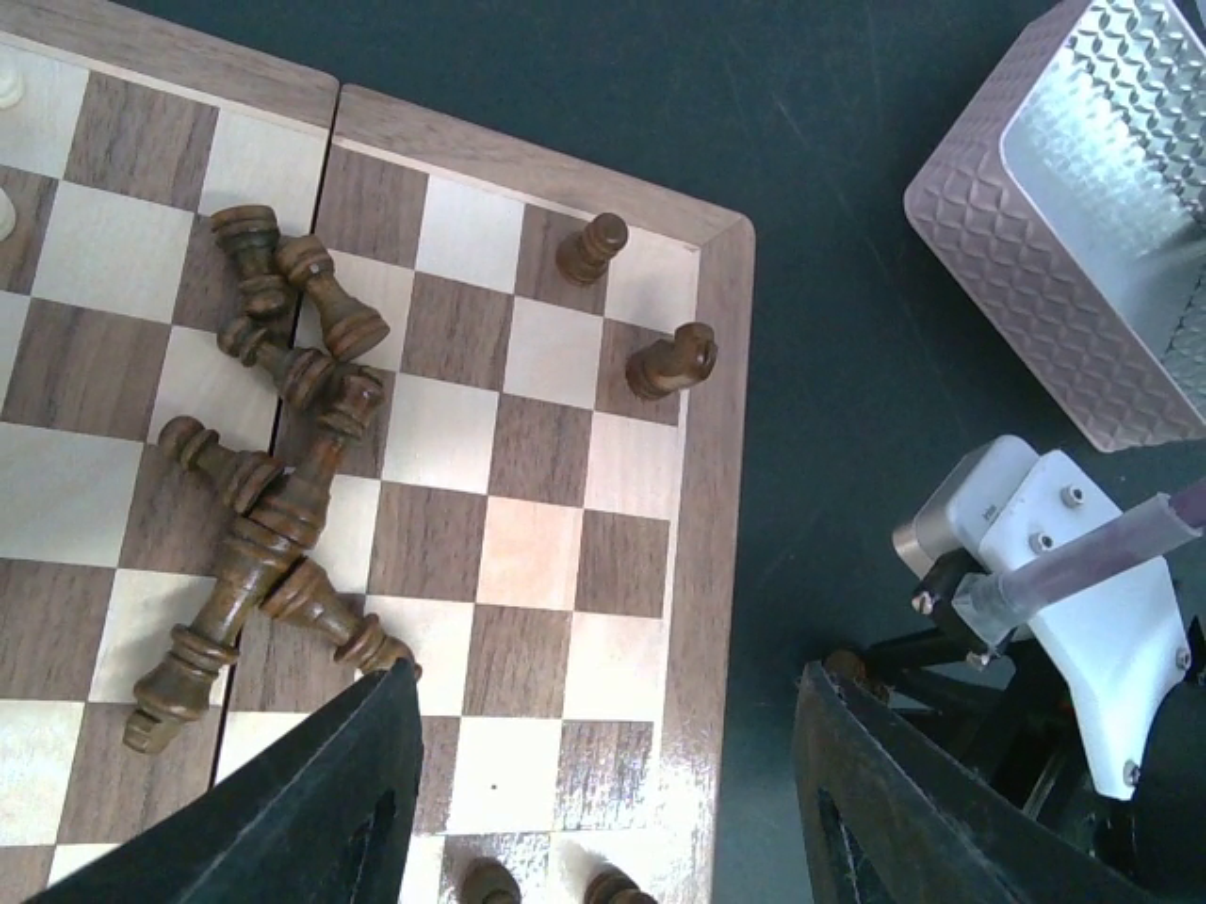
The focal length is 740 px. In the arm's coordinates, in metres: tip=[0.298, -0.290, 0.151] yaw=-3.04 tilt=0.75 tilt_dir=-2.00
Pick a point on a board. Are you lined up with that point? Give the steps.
Board: at (534, 522)
Going straight down, the gripper lands at: (432, 650)
Gap right in the picture: about 0.028 m
Gap up in the picture: about 0.035 m
Picture right, in the arm's axes = (cos(yaw), sin(yaw)) = (cos(-3.04), sin(-3.04)) = (-0.995, -0.101)
Picture up, in the arm's axes = (-sin(yaw), cos(yaw)) = (0.101, -0.995)
Move = gap right * picture right + gap up * picture up = 0.028 * (-0.995, -0.101) + 0.035 * (0.101, -0.995) = (-0.024, -0.038) m
Goal = tip + move = (0.298, -0.290) + (-0.024, -0.038) = (0.274, -0.328) m
Length of the move = sqrt((-0.024)^2 + (-0.038)^2) = 0.045 m
Lined up (within 0.02 m)? 0.045 >= 0.02, so no
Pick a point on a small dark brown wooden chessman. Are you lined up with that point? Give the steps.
Small dark brown wooden chessman: at (585, 255)
Going straight down, the gripper lands at: (432, 650)
Gap right in the picture: about 0.036 m
Gap up in the picture: about 0.113 m
Picture right, in the arm's axes = (cos(yaw), sin(yaw)) = (cos(-3.04), sin(-3.04)) = (-0.995, -0.101)
Picture up, in the arm's axes = (-sin(yaw), cos(yaw)) = (0.101, -0.995)
Move = gap right * picture right + gap up * picture up = 0.036 * (-0.995, -0.101) + 0.113 * (0.101, -0.995) = (-0.024, -0.116) m
Goal = tip + move = (0.298, -0.290) + (-0.024, -0.116) = (0.274, -0.406) m
Length of the move = sqrt((-0.024)^2 + (-0.116)^2) = 0.118 m
Lined up (within 0.02 m)? 0.118 >= 0.02, so no
